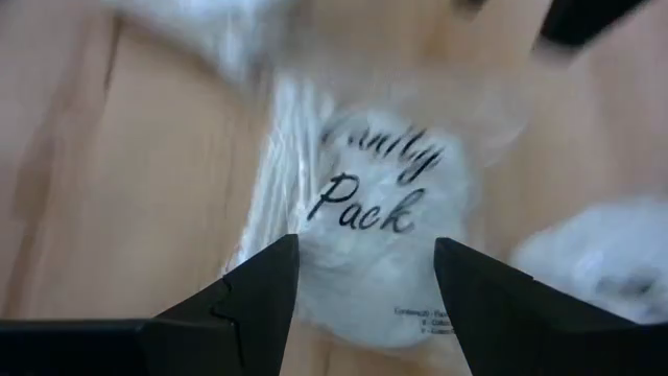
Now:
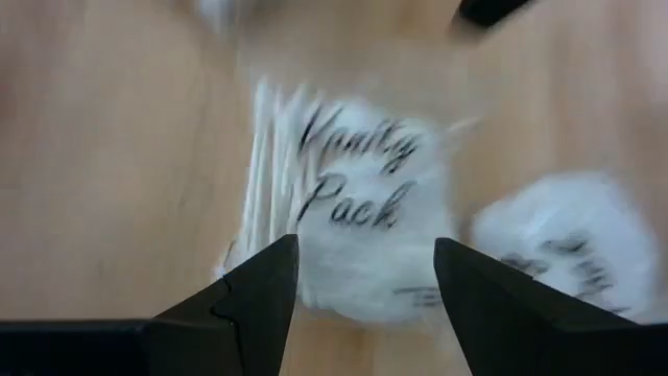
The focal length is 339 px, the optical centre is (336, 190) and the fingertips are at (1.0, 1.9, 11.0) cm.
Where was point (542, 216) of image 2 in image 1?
[594, 250]
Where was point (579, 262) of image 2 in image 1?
[649, 306]
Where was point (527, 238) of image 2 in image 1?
[580, 275]
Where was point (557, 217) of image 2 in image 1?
[613, 252]
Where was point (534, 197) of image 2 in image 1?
[583, 227]
